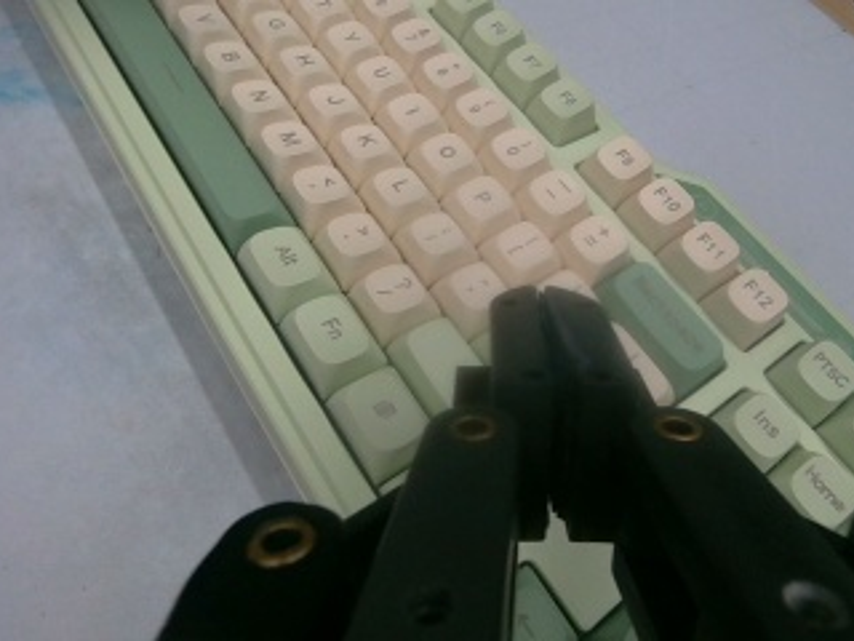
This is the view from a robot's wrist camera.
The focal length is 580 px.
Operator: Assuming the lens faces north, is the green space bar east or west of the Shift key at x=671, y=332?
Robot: west
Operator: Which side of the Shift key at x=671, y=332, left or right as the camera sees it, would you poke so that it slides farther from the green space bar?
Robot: left
